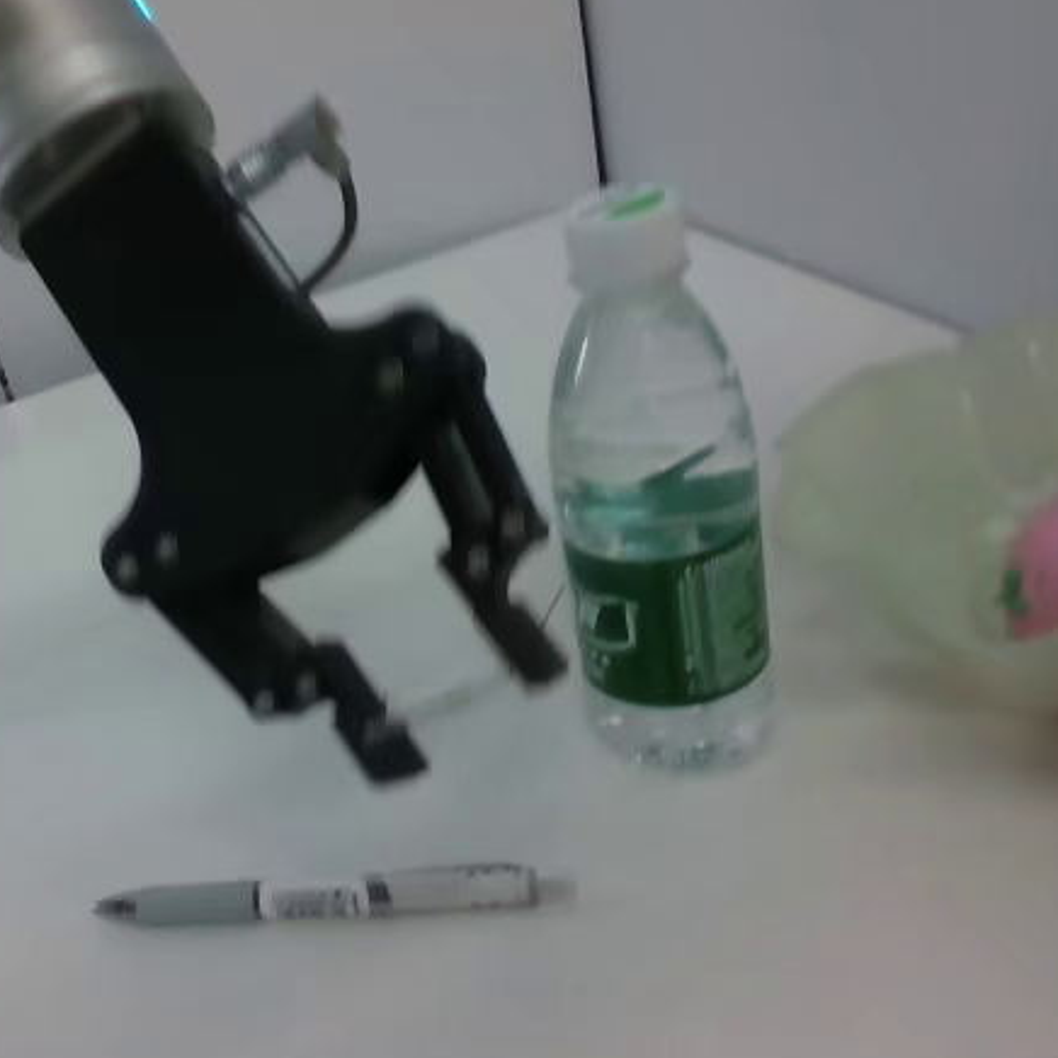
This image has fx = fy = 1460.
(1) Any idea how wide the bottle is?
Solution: 56 millimeters
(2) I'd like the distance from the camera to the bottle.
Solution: 409 millimeters
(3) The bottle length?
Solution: 181 millimeters
